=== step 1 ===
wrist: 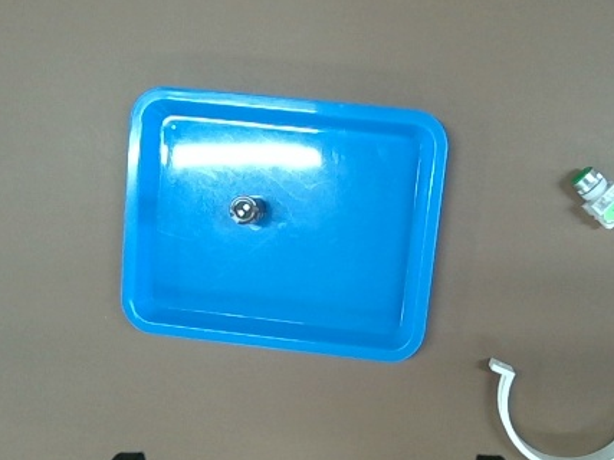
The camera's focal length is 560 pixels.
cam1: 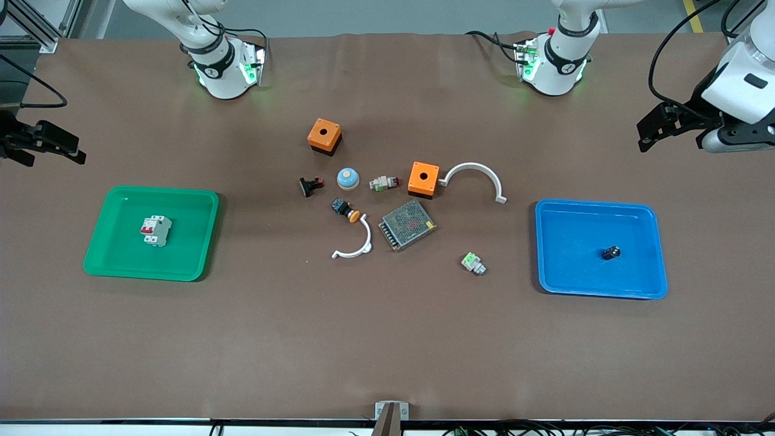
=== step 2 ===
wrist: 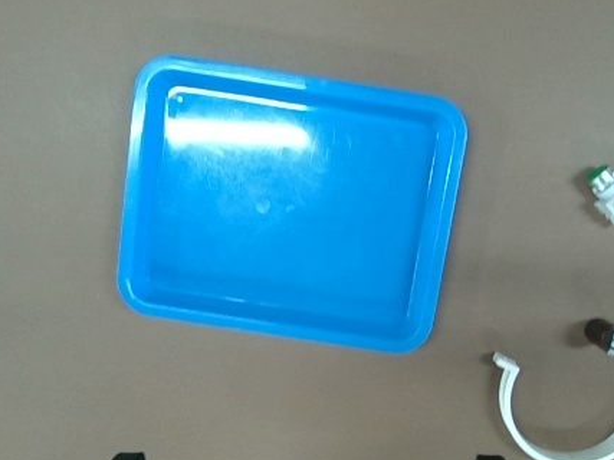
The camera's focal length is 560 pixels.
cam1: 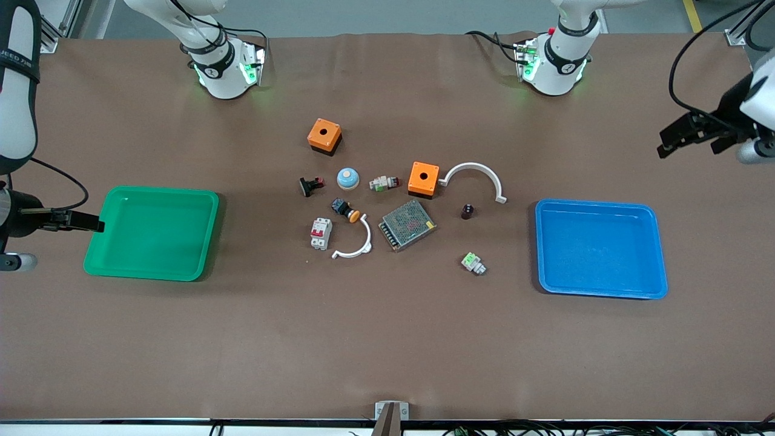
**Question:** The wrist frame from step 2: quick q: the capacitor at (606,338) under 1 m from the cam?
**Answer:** Yes.

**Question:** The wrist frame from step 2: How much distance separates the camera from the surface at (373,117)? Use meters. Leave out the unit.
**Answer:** 0.583

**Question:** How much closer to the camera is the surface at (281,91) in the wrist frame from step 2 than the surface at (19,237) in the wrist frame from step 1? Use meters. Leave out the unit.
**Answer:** 0.090

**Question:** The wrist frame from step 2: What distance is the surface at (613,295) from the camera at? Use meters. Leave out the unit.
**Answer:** 0.580

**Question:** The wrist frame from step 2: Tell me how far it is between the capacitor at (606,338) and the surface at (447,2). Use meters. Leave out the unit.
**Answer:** 0.378

